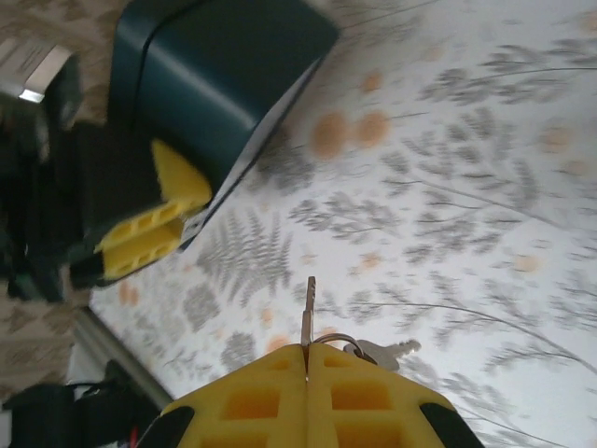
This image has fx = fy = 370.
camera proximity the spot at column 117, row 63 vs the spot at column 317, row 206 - the spot at column 117, row 63
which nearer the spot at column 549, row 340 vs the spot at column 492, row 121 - the spot at column 549, row 340
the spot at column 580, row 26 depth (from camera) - 7.4 in
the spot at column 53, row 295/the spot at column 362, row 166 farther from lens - the spot at column 362, row 166
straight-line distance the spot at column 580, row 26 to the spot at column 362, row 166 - 5.7 in
